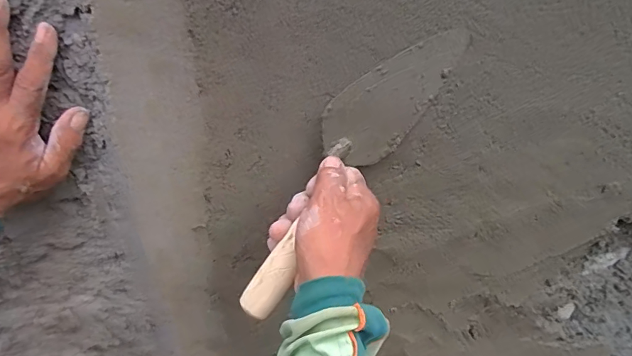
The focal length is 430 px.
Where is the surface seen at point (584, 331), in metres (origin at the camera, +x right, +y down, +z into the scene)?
(0.409, 0.233, 0.660)

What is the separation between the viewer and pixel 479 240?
20.22 inches

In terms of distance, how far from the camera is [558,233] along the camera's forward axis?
0.518 metres

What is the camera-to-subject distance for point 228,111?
0.402m

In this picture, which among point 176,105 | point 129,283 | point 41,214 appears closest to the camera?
point 176,105

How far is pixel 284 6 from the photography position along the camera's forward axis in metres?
0.356

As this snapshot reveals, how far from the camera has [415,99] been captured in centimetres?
40.2

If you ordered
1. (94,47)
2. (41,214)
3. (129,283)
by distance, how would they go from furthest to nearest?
1. (129,283)
2. (41,214)
3. (94,47)

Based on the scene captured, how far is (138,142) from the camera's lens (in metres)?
0.415

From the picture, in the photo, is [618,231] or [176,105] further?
[618,231]

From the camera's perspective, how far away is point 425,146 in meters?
0.439

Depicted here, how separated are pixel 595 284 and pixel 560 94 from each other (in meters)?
0.344

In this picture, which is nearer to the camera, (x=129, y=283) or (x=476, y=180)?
(x=476, y=180)

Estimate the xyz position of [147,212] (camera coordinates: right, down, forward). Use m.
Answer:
(-0.178, 0.036, 0.457)

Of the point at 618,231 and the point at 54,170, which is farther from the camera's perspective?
the point at 618,231

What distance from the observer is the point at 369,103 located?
38.7cm

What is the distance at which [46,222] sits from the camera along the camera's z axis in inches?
18.49

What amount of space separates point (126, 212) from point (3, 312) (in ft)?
0.785

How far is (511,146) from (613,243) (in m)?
0.253

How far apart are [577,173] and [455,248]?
0.155 meters

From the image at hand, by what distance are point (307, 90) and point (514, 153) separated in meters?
0.230

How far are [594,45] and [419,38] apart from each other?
16.3cm

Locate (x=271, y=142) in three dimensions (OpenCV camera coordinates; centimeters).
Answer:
(-4.4, -3.5, 42.2)
